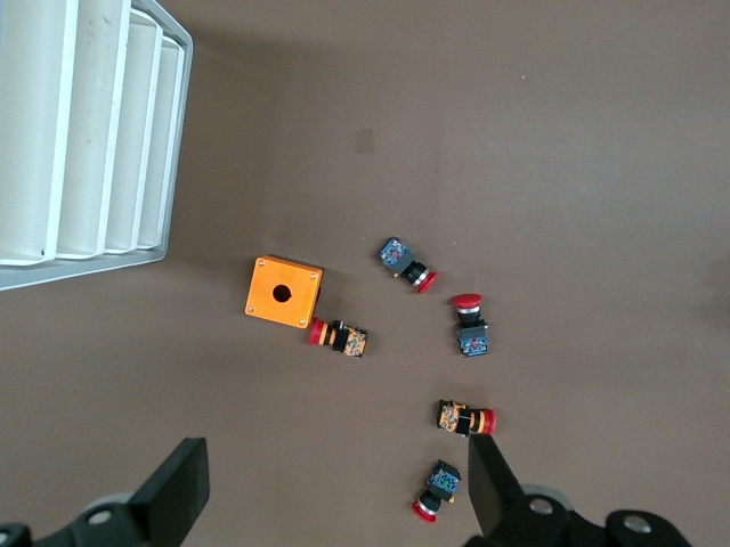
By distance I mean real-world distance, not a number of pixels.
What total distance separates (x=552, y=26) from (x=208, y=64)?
0.435m

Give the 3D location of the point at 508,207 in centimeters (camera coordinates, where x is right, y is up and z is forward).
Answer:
(18.2, 9.2, 57.6)

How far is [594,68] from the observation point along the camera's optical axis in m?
0.551

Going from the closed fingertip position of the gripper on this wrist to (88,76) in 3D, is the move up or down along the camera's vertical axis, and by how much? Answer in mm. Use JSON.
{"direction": "up", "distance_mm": 247}

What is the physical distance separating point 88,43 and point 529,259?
1.763ft

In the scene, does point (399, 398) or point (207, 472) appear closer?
point (207, 472)

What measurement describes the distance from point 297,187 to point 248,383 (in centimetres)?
27.8

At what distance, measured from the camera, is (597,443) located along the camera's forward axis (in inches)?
24.38

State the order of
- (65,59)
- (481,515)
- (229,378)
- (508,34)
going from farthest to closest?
1. (229,378)
2. (508,34)
3. (65,59)
4. (481,515)

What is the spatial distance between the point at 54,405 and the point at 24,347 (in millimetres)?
91

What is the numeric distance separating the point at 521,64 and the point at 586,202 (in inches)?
7.66

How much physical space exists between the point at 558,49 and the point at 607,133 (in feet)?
0.403

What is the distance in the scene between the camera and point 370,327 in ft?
1.971

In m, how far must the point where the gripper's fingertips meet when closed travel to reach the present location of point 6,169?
0.373

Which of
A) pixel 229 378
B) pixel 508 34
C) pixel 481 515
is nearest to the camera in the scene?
pixel 481 515

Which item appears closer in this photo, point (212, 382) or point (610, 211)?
point (610, 211)

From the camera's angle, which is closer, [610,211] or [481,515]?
[481,515]

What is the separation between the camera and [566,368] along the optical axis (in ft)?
1.985

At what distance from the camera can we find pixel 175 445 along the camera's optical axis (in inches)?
24.71

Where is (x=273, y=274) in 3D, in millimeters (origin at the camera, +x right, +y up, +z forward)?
(-114, 5, 531)

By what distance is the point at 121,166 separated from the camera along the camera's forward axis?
47.1 centimetres

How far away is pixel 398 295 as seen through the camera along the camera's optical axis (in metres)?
0.594

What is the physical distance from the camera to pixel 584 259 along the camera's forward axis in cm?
58.4

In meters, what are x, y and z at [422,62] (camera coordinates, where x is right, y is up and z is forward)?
(0.068, 0.272, 0.553)

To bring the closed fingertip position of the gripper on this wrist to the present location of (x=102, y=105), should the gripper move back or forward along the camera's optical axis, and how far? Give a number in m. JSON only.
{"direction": "forward", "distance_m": 0.245}

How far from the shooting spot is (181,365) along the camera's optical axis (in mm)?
611

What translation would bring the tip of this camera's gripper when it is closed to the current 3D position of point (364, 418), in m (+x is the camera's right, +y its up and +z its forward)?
(0.005, -0.135, 0.454)
